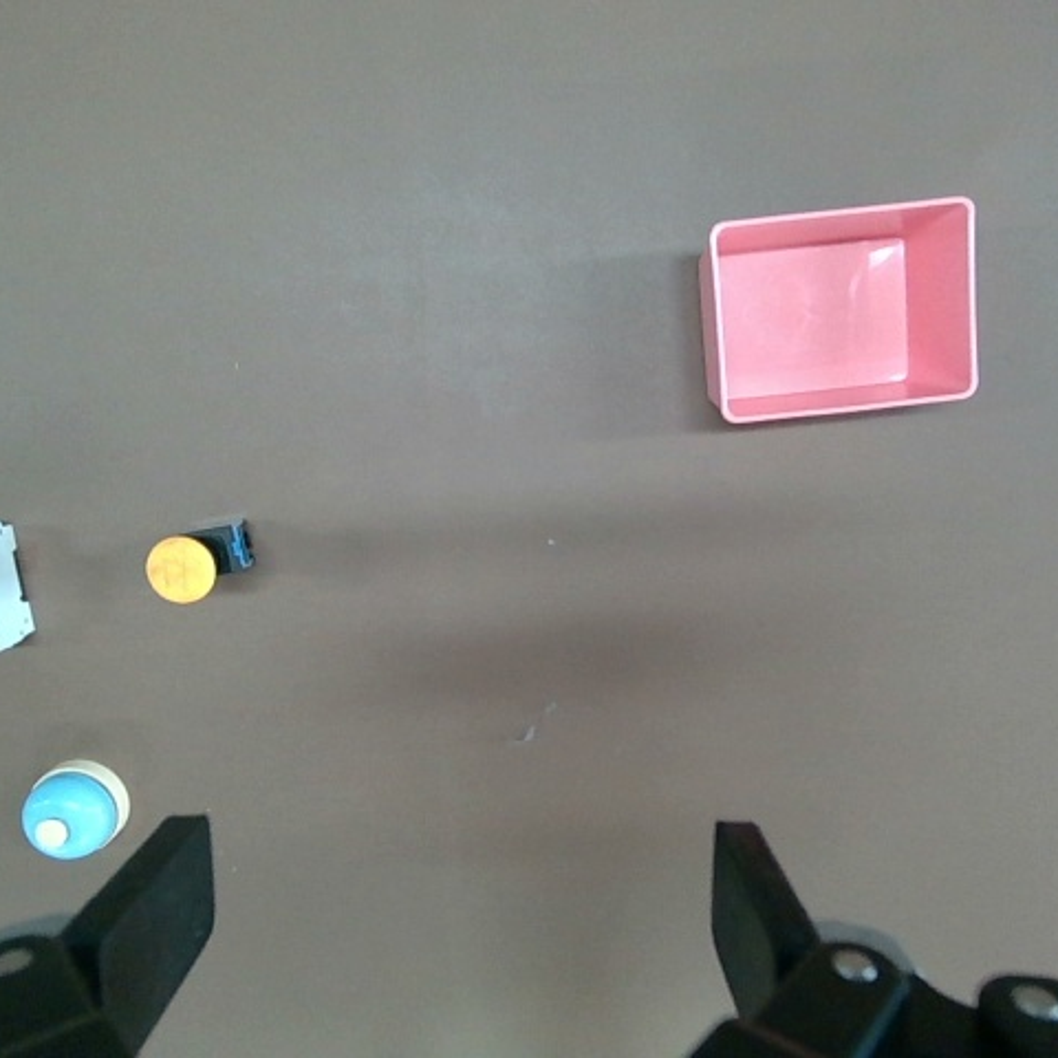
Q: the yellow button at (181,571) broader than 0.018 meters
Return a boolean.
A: True
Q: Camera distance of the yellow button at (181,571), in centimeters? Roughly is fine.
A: 49 centimeters
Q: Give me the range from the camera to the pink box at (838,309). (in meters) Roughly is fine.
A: 0.53 meters
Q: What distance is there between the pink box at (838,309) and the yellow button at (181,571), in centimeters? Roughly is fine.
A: 43 centimeters
